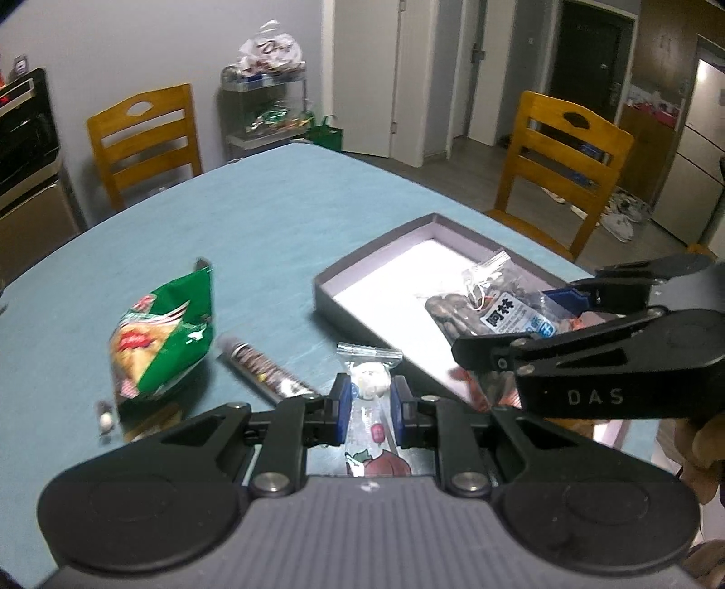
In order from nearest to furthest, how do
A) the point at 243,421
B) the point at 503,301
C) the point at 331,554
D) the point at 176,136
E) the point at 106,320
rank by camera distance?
the point at 331,554 < the point at 243,421 < the point at 503,301 < the point at 106,320 < the point at 176,136

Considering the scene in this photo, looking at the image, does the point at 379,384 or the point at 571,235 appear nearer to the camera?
the point at 379,384

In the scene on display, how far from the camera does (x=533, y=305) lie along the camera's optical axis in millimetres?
177

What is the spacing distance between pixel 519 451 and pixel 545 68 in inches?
163.97

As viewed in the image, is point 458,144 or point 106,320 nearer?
point 106,320

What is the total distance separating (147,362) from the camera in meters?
0.18

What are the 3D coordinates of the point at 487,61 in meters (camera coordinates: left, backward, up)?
(-1.184, -2.493, 2.335)

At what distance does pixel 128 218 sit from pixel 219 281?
292 mm

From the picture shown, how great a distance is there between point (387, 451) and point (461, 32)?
280.2 centimetres

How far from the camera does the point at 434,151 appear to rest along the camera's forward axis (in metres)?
2.50

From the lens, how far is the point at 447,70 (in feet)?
6.63

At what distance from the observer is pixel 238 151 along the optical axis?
132.2 centimetres

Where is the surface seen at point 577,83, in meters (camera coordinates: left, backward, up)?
(-2.330, -2.557, 2.397)

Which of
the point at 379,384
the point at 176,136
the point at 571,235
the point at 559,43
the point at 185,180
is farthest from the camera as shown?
the point at 559,43

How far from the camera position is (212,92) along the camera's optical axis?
1.12 meters

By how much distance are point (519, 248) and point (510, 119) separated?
3412mm

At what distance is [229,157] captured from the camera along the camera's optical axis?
1.38m

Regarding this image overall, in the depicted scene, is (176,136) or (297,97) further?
(297,97)

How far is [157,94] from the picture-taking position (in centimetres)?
86.9

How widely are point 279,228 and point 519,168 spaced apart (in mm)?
957

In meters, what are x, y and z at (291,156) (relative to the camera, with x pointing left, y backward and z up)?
(0.152, -0.616, 0.288)

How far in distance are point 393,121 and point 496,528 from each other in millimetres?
2694

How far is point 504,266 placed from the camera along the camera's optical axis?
0.648 ft
